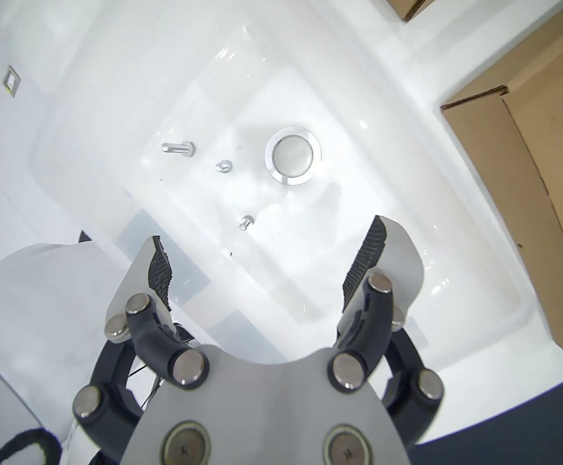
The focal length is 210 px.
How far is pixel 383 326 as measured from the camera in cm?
6.8

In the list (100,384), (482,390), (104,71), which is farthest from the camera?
(482,390)

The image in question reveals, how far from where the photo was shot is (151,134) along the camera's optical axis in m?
0.212

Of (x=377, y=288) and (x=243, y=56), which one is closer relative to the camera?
(x=377, y=288)

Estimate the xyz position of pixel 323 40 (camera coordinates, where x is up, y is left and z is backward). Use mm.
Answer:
(153, -45, -166)

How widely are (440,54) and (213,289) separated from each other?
0.320m

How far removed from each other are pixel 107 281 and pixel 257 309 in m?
0.200

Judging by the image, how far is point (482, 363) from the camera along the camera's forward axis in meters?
0.232

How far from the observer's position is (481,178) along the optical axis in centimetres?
16.4

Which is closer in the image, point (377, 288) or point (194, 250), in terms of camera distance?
point (377, 288)

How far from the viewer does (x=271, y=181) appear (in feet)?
0.686

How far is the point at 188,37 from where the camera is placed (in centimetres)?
18.0

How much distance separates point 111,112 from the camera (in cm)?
21.3

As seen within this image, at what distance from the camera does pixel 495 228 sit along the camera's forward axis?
0.187m

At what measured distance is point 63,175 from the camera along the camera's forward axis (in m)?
0.254

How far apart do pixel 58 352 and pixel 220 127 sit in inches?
10.61

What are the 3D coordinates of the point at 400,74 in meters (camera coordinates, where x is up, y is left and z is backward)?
(0.125, -0.109, -0.164)

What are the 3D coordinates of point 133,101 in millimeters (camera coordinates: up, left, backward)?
(124, 135, -206)

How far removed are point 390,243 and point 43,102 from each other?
380 millimetres

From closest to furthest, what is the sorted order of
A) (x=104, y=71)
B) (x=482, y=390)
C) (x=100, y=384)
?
(x=100, y=384)
(x=104, y=71)
(x=482, y=390)

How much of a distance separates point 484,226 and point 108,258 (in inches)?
18.00

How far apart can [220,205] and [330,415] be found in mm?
200

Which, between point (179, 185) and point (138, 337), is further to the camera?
point (179, 185)
